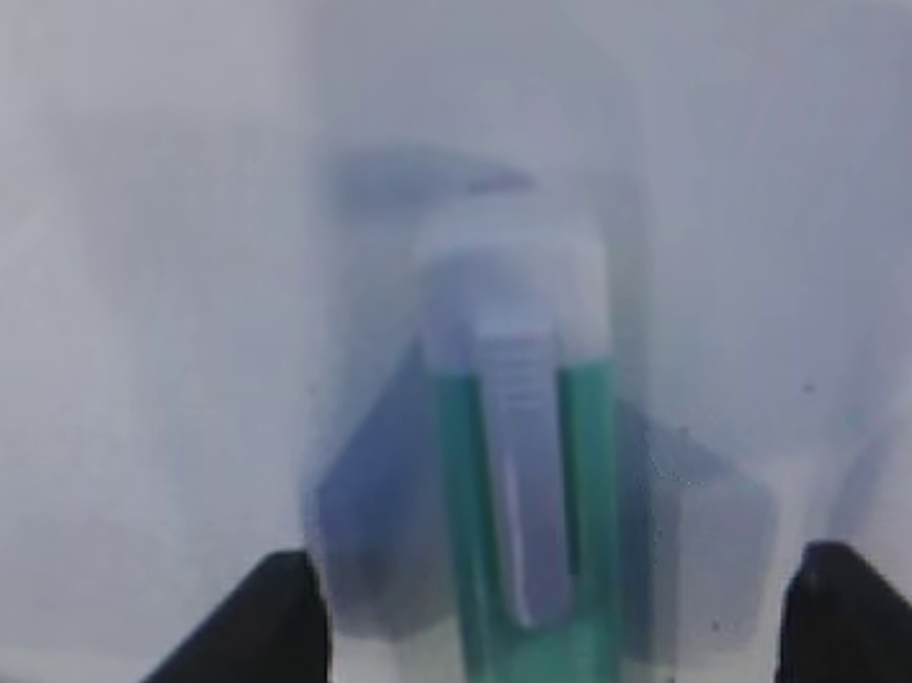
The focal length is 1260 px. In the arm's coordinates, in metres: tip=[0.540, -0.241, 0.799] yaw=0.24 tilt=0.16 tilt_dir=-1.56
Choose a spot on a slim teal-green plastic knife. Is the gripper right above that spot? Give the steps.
Slim teal-green plastic knife: at (547, 653)
Going straight down, the gripper lands at: (544, 585)
Error right in the picture ≈ 0.000 m
Error up in the picture ≈ -0.002 m
Picture right, in the arm's axes = (cos(yaw), sin(yaw)) = (cos(0.24), sin(0.24)) = (0.971, 0.238)
Picture up, in the arm's axes = (-sin(yaw), cos(yaw)) = (-0.238, 0.971)
Move = error right · picture right + error up · picture up = 0.000 · (0.971, 0.238) + (-0.002) · (-0.238, 0.971) = (0.000, -0.002) m
Target = tip + move = (0.540, -0.241) + (0.000, -0.002) = (0.540, -0.243) m
Distance to move = √(0.000² + (-0.002)²) = 0.002 m
Lined up (within 0.02 m)? 0.002 < 0.02, so yes
